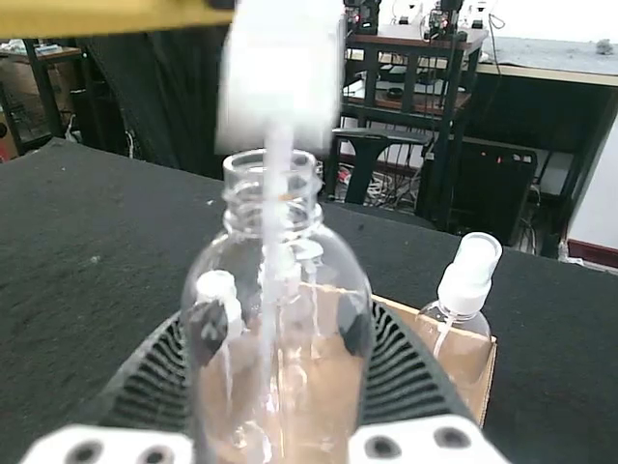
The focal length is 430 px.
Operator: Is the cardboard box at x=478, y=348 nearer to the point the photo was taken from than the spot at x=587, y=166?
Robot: yes
